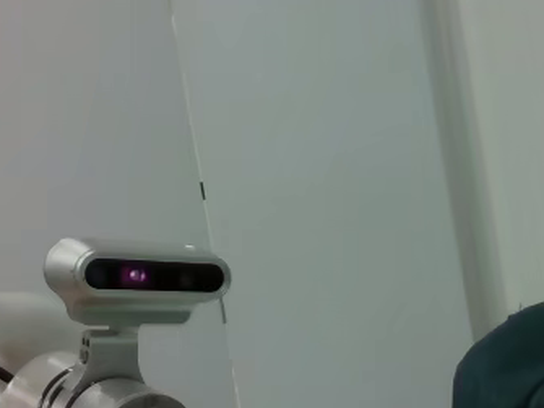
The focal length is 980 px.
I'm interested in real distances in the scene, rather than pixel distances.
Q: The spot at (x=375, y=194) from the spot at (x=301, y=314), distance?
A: 0.20 m
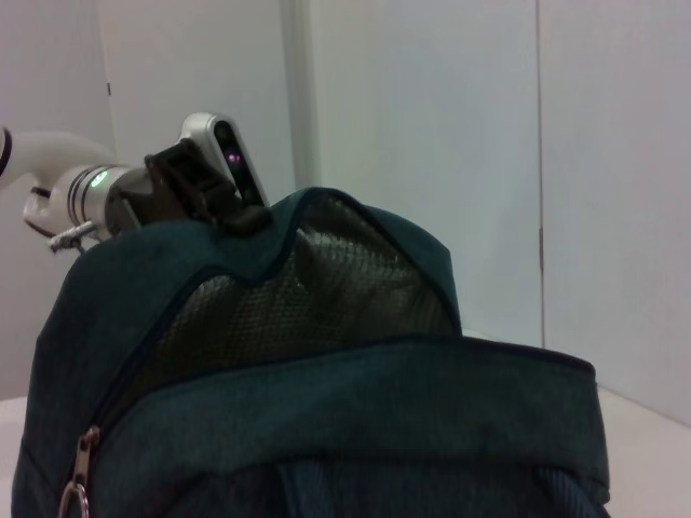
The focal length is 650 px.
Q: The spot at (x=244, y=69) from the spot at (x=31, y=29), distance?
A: 0.39 m
